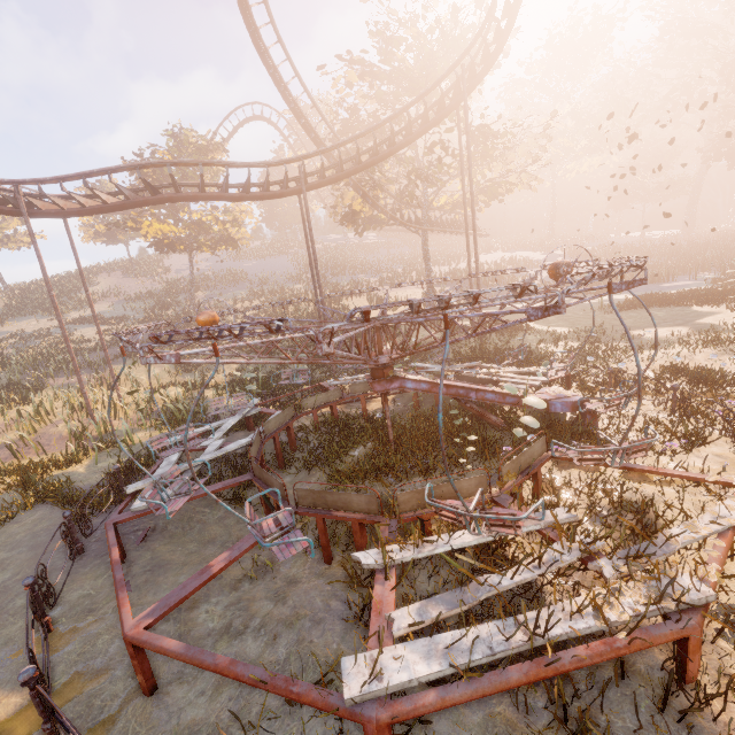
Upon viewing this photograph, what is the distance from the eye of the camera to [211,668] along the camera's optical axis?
382 centimetres

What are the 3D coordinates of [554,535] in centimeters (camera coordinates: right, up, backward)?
(249, -224, -489)

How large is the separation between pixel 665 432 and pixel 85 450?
59.0 feet

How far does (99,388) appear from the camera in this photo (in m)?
22.3

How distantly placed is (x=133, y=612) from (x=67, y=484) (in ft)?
21.7

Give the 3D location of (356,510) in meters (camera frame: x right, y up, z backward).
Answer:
(-0.17, -2.29, -5.89)

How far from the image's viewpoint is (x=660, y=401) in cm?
998

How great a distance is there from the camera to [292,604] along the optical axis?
209 inches

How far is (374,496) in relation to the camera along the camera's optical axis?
569cm

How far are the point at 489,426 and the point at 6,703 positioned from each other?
986 cm

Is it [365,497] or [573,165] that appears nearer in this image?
[365,497]

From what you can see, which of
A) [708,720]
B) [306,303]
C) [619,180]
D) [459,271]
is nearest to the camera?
[708,720]

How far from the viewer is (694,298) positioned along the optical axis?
19.1 meters

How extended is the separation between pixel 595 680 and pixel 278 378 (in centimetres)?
1801

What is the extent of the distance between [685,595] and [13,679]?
8.32 m

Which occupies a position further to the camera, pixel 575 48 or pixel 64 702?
pixel 575 48

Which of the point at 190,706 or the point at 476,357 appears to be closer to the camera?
the point at 190,706

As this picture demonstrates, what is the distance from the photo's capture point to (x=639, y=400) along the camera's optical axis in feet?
14.5

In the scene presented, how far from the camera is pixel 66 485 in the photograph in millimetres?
9570

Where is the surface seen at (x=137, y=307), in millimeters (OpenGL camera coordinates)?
(-25630, 6711, -40906)

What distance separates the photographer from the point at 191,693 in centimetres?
446

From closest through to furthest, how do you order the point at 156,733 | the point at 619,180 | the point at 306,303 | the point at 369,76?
1. the point at 156,733
2. the point at 369,76
3. the point at 306,303
4. the point at 619,180

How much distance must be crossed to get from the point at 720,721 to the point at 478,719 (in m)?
2.14
